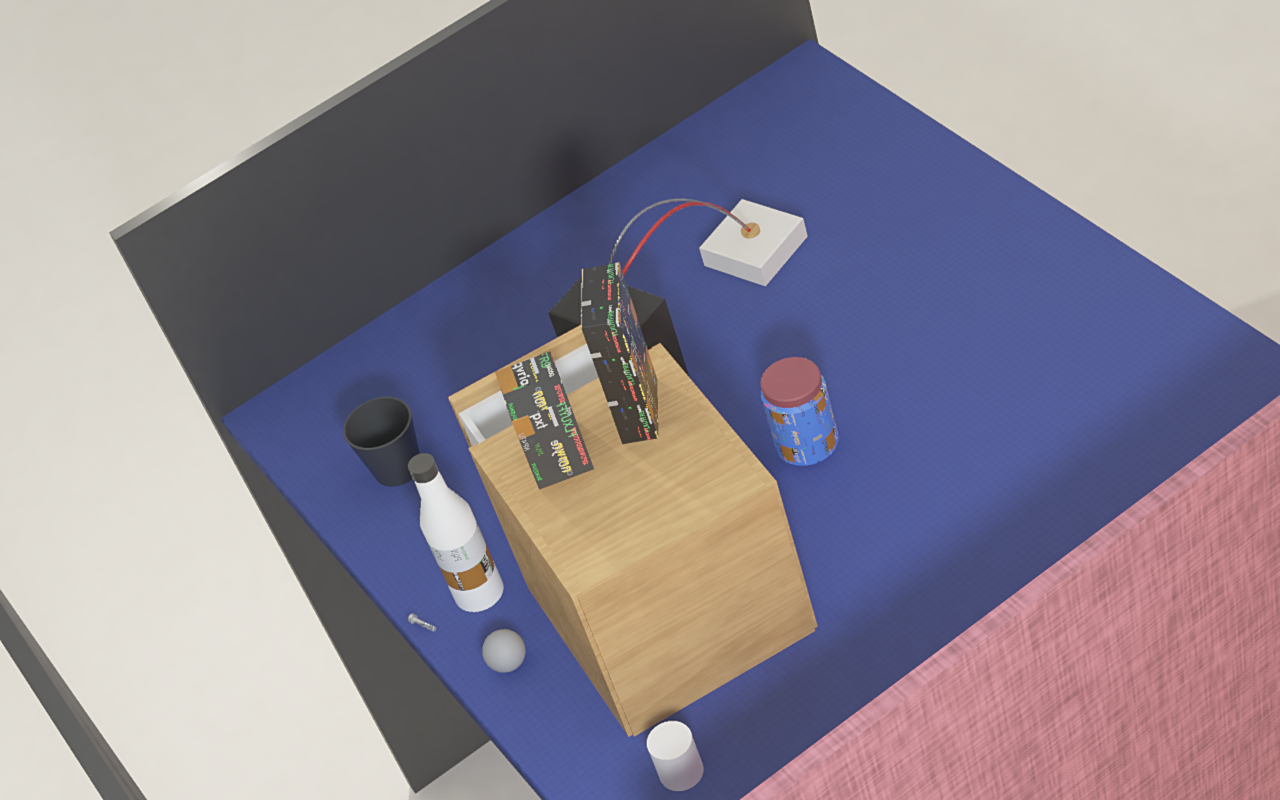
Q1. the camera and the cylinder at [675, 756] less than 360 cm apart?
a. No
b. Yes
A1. b

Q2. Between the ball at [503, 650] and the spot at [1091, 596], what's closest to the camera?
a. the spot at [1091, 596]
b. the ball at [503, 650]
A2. a

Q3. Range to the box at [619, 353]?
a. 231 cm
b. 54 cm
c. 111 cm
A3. a

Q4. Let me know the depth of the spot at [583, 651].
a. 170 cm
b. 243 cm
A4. b

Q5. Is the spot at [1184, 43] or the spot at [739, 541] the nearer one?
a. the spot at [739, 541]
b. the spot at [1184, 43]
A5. a

